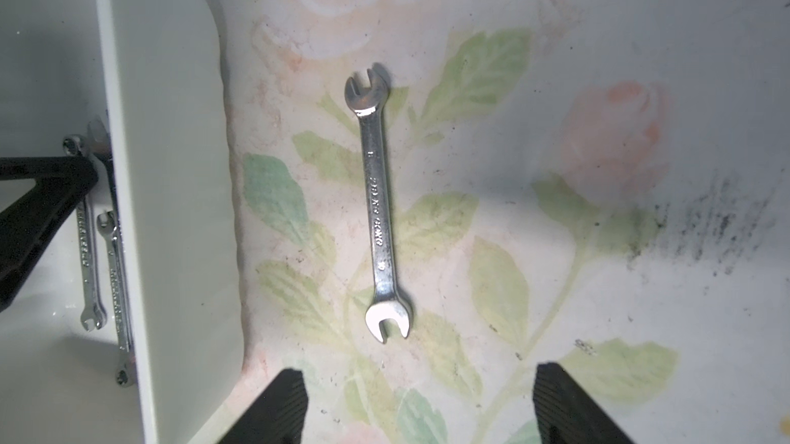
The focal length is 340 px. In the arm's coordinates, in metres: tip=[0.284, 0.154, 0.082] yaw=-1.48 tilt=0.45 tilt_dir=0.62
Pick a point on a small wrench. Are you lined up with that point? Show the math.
Small wrench: pixel (367, 101)
Going straight down, the gripper lands at: (444, 281)
Offset right in the picture ≈ -0.036 m
Offset up in the picture ≈ 0.079 m
Picture right, in the arm's axes = (cos(yaw), sin(yaw)) = (cos(-1.48), sin(-1.48)) = (0.091, -0.996)
Picture up, in the arm's axes = (-sin(yaw), cos(yaw)) = (0.996, 0.091)
Move = offset right · picture right + offset up · picture up = -0.036 · (0.091, -0.996) + 0.079 · (0.996, 0.091) = (0.075, 0.043) m
Goal = tip + move = (0.284, 0.154) + (0.075, 0.043) = (0.359, 0.197) m
Length of the move = √(0.075² + 0.043²) = 0.086 m
Lined up (within 0.02 m)? 0.086 ≥ 0.02, so no
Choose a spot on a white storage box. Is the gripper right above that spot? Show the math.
White storage box: pixel (68, 29)
Going straight down, the gripper lands at: (444, 281)
Offset right in the picture ≈ -0.221 m
Offset up in the picture ≈ 0.122 m
Picture right, in the arm's axes = (cos(yaw), sin(yaw)) = (cos(-1.48), sin(-1.48)) = (0.091, -0.996)
Picture up, in the arm's axes = (-sin(yaw), cos(yaw)) = (0.996, 0.091)
Move = offset right · picture right + offset up · picture up = -0.221 · (0.091, -0.996) + 0.122 · (0.996, 0.091) = (0.101, 0.231) m
Goal = tip + move = (0.284, 0.154) + (0.101, 0.231) = (0.385, 0.385) m
Length of the move = √(0.101² + 0.231²) = 0.252 m
Lined up (within 0.02 m)? 0.252 ≥ 0.02, so no
